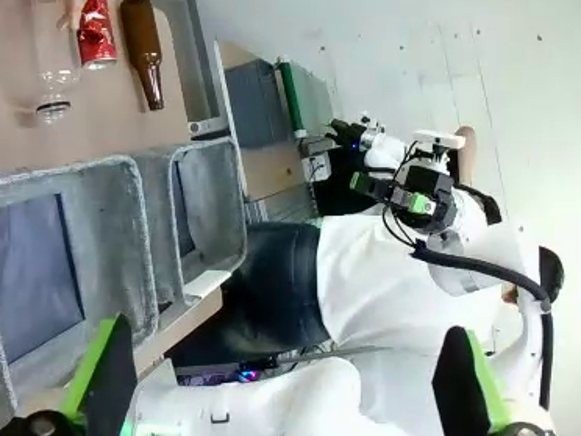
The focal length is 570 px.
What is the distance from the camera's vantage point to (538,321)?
834 millimetres

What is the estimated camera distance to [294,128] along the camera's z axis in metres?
2.10

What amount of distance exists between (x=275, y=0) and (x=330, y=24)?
0.39m

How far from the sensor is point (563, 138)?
3058 mm

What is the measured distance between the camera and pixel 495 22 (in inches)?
120.17

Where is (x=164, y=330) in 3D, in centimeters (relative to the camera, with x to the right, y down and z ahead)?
(-18.9, 17.2, 83.4)

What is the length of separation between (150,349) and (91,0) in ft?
1.68

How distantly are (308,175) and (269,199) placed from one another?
725 mm

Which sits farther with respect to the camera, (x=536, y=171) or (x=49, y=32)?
(x=536, y=171)

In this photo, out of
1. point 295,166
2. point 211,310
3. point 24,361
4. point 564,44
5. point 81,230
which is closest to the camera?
point 24,361

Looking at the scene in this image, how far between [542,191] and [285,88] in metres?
1.89

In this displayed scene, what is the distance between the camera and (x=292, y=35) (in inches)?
135.46

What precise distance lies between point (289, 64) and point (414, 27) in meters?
1.50

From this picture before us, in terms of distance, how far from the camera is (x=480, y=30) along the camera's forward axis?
10.142 ft

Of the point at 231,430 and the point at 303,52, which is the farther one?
the point at 303,52

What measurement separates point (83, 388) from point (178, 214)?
2.847ft

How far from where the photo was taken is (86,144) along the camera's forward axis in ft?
2.42

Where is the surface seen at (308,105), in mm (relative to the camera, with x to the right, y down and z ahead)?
(74, -448, 2234)

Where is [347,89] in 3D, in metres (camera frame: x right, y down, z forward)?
(0.357, -0.786, 3.422)

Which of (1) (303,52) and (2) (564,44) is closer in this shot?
(2) (564,44)

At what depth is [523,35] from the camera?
118.63 inches

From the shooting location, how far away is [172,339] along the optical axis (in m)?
0.88

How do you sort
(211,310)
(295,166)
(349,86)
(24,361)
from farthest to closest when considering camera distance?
1. (349,86)
2. (295,166)
3. (211,310)
4. (24,361)
